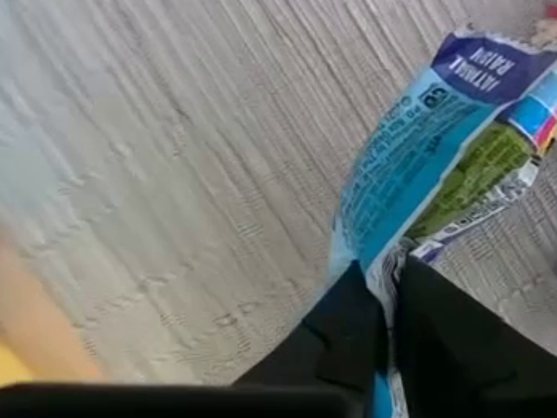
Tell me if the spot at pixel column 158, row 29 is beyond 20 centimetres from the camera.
no

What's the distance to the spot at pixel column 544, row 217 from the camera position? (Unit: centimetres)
13.2 centimetres

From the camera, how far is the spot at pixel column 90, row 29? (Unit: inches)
5.5 inches

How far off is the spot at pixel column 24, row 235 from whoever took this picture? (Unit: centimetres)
15.4 centimetres

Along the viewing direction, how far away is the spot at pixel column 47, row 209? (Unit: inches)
6.0 inches

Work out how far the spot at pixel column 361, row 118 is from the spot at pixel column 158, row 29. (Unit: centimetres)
5.8 centimetres

